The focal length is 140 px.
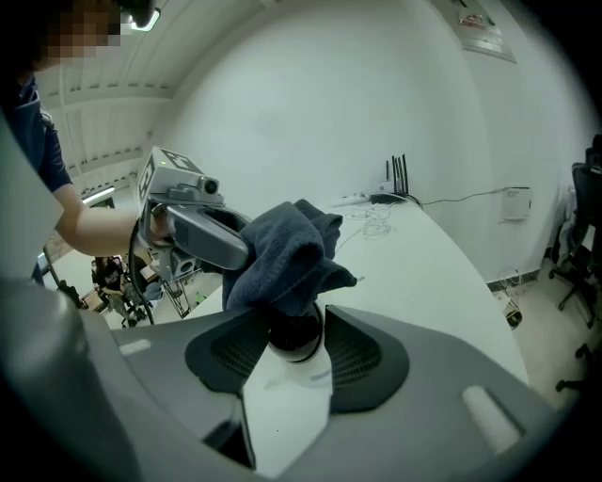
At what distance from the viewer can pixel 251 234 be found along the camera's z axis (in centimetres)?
11.2

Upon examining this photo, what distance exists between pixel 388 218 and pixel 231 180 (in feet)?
4.34

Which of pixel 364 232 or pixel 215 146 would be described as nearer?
pixel 364 232

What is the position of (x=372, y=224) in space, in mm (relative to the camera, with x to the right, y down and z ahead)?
(260, -42, 472)

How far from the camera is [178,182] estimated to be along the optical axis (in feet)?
0.42

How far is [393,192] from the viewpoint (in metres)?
0.58

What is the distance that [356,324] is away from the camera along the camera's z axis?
2.45 inches

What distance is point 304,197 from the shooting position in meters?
1.05

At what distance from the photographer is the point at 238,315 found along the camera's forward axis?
0.07m

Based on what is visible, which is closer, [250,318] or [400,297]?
[250,318]

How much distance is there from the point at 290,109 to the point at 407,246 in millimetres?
1083

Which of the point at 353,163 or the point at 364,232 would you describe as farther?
the point at 353,163

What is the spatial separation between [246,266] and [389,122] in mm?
1036

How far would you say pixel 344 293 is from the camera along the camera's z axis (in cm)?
24.9

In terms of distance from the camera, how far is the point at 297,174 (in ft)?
3.27

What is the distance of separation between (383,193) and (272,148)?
845 mm

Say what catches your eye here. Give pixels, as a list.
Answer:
- white table [442,274]

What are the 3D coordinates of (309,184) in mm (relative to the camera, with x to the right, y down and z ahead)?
(82, -371, 995)
